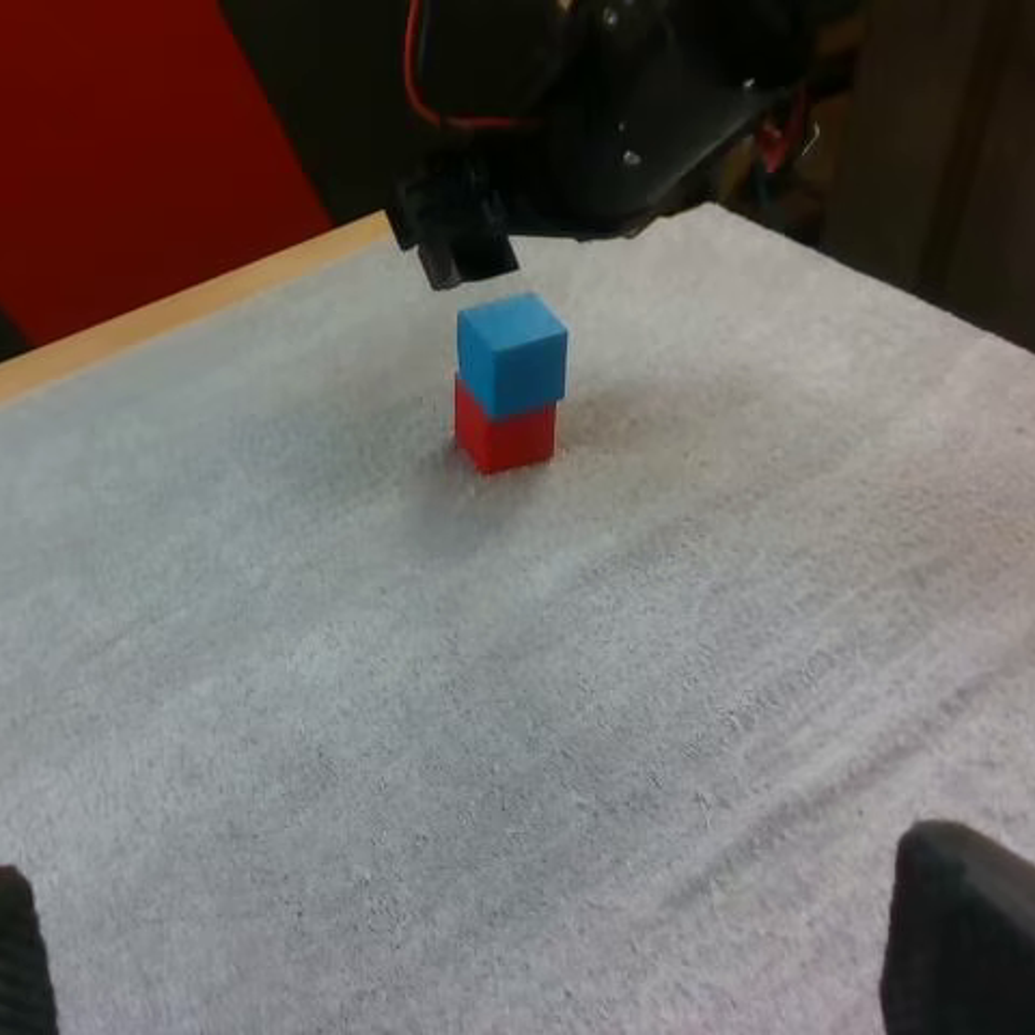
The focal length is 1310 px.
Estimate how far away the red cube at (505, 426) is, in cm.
66.2
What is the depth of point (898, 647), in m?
0.56
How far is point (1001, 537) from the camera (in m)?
0.61
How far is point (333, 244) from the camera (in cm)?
83.6
